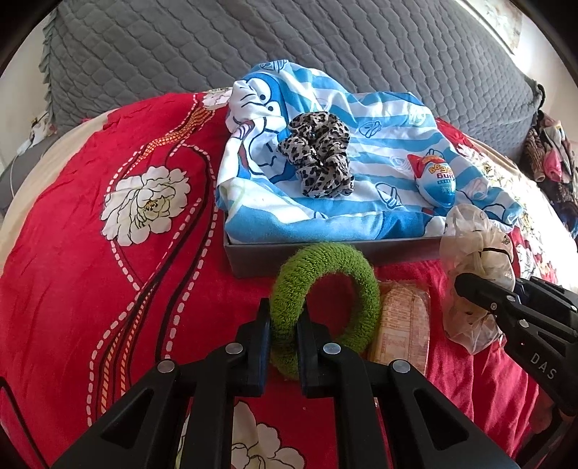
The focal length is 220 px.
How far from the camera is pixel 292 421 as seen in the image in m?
0.101

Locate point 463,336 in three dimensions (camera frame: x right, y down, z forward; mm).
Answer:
(129, 65, 114)

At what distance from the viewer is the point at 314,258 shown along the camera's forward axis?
106mm

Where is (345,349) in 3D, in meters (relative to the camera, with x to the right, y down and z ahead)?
(0.023, 0.039, 0.078)

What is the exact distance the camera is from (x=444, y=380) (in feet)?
0.367

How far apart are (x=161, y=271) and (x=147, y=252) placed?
2.0cm

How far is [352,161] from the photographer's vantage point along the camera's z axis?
237 millimetres

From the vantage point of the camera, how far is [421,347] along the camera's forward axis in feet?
0.359

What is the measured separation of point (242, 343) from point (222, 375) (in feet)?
0.068

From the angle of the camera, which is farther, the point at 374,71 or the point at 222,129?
the point at 374,71

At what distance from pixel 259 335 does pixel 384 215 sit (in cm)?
10.8

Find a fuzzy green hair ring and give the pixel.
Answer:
(355, 274)

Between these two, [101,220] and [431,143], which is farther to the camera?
[431,143]

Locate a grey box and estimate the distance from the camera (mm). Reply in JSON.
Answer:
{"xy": [252, 253], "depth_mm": 126}

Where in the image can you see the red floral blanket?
(90, 253)

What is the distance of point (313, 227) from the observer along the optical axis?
119mm

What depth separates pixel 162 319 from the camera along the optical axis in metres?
0.120

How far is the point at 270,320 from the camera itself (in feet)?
0.336

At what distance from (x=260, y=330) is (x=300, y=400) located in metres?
0.062
